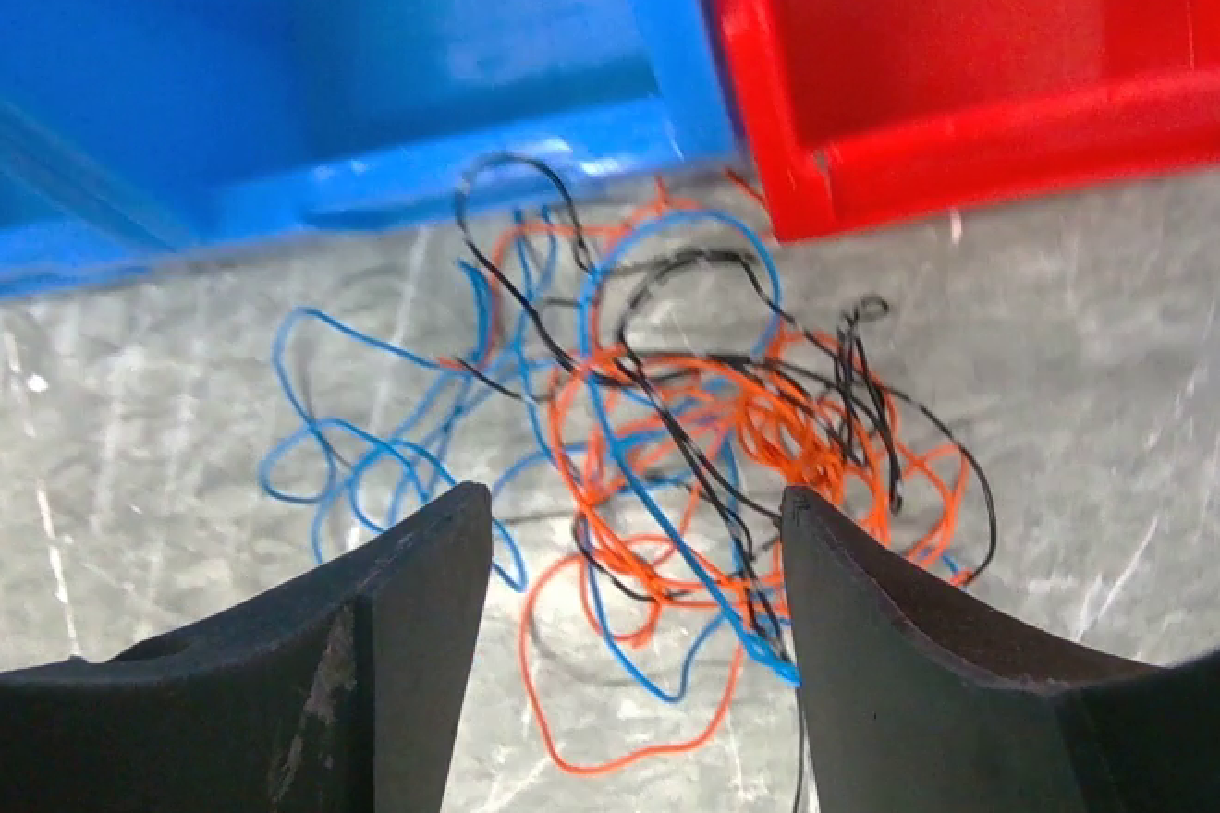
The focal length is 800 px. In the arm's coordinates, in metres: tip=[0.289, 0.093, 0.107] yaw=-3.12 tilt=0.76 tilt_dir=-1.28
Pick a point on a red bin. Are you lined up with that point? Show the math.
Red bin: pixel (954, 82)
Spot straight below the gripper: (720, 414)
Gap right in the picture ≈ 0.062 m
Gap up in the picture ≈ 0.093 m
Picture right, in the arm's axes = (cos(yaw), sin(yaw)) = (cos(-3.12), sin(-3.12)) = (-1.000, -0.022)
Picture up, in the arm's axes = (-sin(yaw), cos(yaw)) = (0.022, -1.000)
Move = gap right · picture right + gap up · picture up = 0.062 · (-1.000, -0.022) + 0.093 · (0.022, -1.000) = (-0.060, -0.094) m
Target = tip + move = (0.289, 0.093) + (-0.060, -0.094) = (0.229, -0.001) m
Length of the move = √((-0.060)² + (-0.094)²) = 0.112 m
Lined up (within 0.02 m)? 0.112 ≥ 0.02, so no
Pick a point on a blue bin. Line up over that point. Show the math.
Blue bin: pixel (219, 100)
Spot straight below the gripper: (720, 414)
Gap right in the picture ≈ -0.132 m
Gap up in the picture ≈ 0.088 m
Picture right, in the arm's axes = (cos(yaw), sin(yaw)) = (cos(-3.12), sin(-3.12)) = (-1.000, -0.022)
Picture up, in the arm's axes = (-sin(yaw), cos(yaw)) = (0.022, -1.000)
Move = gap right · picture right + gap up · picture up = -0.132 · (-1.000, -0.022) + 0.088 · (0.022, -1.000) = (0.134, -0.085) m
Target = tip + move = (0.289, 0.093) + (0.134, -0.085) = (0.423, 0.008) m
Length of the move = √(0.134² + (-0.085)²) = 0.159 m
Lined up already (within 0.02 m)? 0.159 ≥ 0.02, so no
